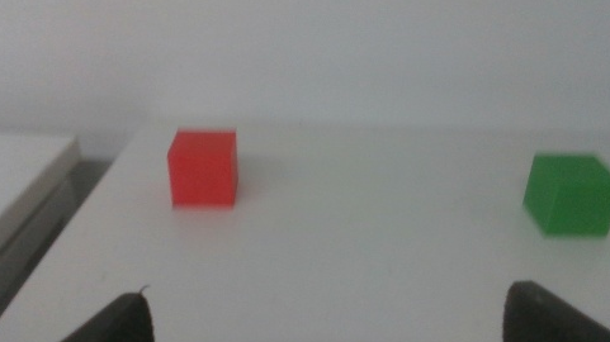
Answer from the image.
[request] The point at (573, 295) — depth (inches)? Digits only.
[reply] 15.8
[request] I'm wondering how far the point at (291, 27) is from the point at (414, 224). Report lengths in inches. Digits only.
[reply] 10.2
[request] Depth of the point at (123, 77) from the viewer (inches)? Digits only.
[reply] 25.3
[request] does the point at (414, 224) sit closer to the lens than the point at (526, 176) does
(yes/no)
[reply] Yes
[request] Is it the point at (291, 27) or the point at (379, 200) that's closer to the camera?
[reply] point at (379, 200)
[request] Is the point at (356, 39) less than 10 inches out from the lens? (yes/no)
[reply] No
